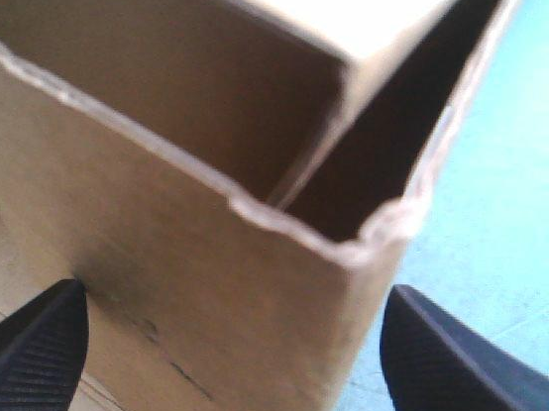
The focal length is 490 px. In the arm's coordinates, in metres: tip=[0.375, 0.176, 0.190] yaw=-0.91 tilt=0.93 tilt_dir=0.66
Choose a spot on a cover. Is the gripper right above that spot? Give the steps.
Cover: at (202, 260)
Where the gripper would land: (231, 399)
Error right in the picture ≈ -0.006 m
Error up in the picture ≈ -0.006 m, ignoring height (the point only appears above the landing spot because of the viewpoint)
Picture right, in the arm's axes = (cos(yaw), sin(yaw)) = (cos(-0.91), sin(-0.91)) = (0.614, -0.790)
Picture up, in the arm's axes = (-sin(yaw), cos(yaw)) = (0.790, 0.614)
Move = error right · picture right + error up · picture up = -0.006 · (0.614, -0.790) + (-0.006) · (0.790, 0.614) = (-0.008, 0.001) m
Goal = tip + move = (0.375, 0.176) + (-0.008, 0.001) = (0.367, 0.177) m
Length of the move = √((-0.008)² + 0.001²) = 0.008 m
Lined up (within 0.02 m)? 0.008 < 0.02, so yes
